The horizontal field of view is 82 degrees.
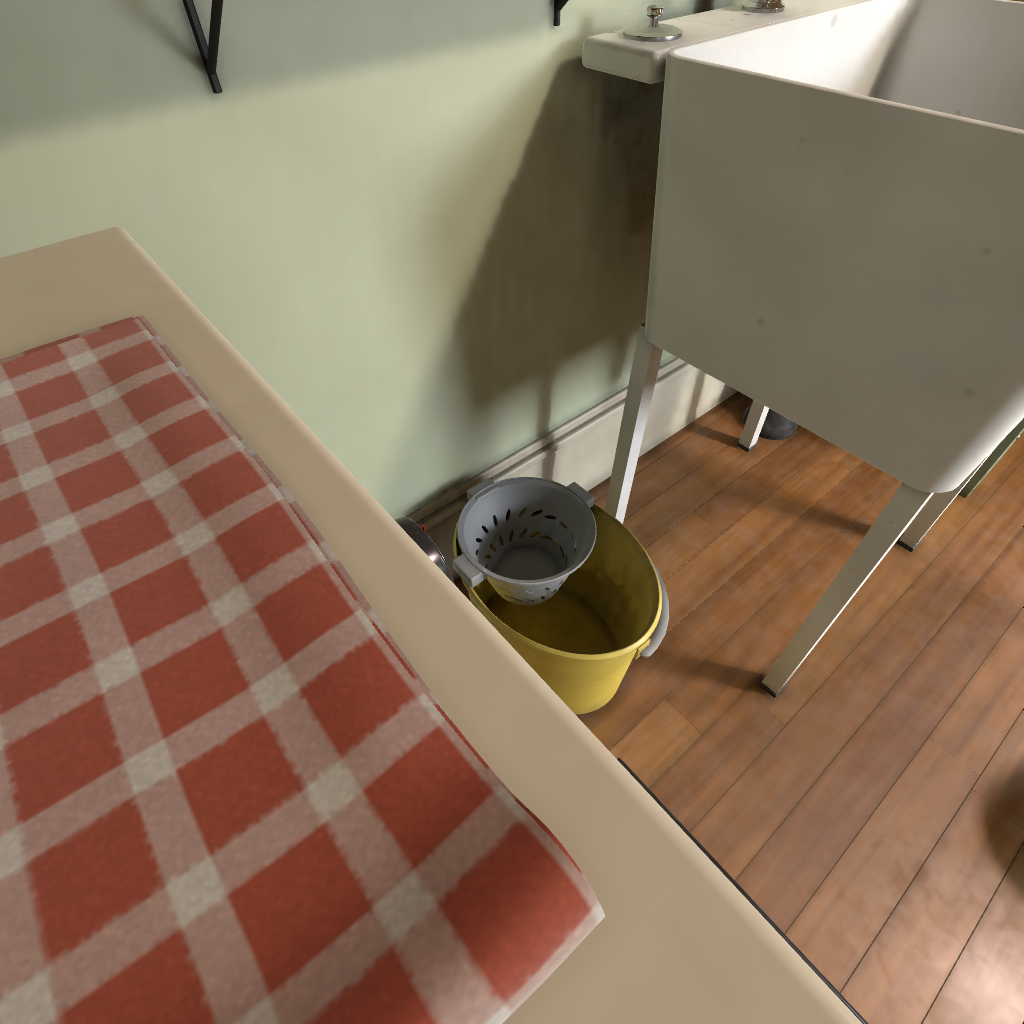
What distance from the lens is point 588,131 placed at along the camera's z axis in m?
0.794

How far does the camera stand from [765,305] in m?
0.679

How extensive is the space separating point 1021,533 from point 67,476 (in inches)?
65.33

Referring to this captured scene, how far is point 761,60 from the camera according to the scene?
72.4cm

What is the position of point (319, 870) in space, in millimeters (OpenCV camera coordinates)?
(-44, 82, 133)

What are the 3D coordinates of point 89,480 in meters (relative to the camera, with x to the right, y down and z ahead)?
(-0.158, -0.012, 0.218)

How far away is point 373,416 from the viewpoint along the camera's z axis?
0.839 meters

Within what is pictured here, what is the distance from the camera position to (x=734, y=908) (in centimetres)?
13.1

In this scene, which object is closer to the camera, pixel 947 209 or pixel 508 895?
pixel 508 895

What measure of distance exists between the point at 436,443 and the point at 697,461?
29.64 inches

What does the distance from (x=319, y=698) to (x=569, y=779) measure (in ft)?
0.229

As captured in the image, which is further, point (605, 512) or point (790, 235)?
point (605, 512)

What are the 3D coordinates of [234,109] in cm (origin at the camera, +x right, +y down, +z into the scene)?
(-25.0, -36.2, 52.6)

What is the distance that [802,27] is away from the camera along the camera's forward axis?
73.9 cm

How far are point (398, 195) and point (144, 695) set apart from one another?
2.160ft

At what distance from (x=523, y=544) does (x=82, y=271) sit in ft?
2.643

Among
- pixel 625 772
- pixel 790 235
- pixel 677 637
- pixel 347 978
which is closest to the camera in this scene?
pixel 347 978

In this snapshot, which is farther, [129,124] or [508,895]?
[129,124]

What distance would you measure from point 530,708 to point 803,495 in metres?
1.377

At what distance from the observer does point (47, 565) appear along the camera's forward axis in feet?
0.630

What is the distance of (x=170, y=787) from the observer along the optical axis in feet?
0.478

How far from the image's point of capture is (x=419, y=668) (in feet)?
0.558

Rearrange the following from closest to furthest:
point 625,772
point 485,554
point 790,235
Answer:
point 625,772
point 790,235
point 485,554
